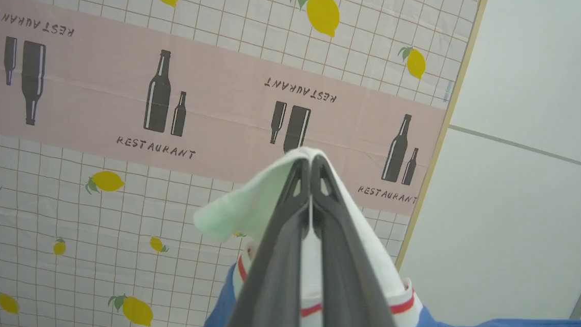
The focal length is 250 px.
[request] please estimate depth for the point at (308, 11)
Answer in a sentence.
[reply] In this image, the depth of the point at (308, 11) is roughly 545 millimeters.
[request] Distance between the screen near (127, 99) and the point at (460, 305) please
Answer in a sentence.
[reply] The screen near (127, 99) and the point at (460, 305) are 1414 millimeters apart.
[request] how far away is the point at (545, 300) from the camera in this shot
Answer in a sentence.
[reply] In camera coordinates, the point at (545, 300) has a depth of 1120 millimeters.
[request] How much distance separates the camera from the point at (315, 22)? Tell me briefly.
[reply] The depth of the point at (315, 22) is 553 millimeters.
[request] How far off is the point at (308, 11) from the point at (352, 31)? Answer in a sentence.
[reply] The direct distance between the point at (352, 31) and the point at (308, 11) works out to 112 millimeters.
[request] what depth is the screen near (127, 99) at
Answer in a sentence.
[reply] The estimated depth of the screen near (127, 99) from the camera is 552 millimeters.
